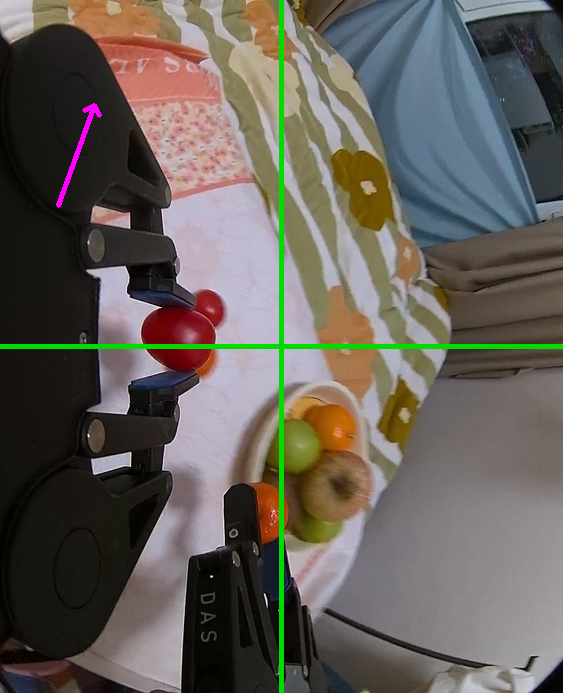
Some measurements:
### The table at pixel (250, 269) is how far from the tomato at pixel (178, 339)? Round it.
8 inches

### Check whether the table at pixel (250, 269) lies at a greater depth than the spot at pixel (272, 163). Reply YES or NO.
NO

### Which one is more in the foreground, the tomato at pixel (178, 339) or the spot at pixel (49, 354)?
the spot at pixel (49, 354)

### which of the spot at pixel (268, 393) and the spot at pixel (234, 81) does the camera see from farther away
the spot at pixel (234, 81)

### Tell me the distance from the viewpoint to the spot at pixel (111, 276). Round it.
9 inches

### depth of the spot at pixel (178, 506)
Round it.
9 inches

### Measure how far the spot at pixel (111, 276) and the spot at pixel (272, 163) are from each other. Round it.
21 inches

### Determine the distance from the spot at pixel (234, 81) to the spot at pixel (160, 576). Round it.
34 inches

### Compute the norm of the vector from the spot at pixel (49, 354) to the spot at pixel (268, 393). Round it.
11 inches

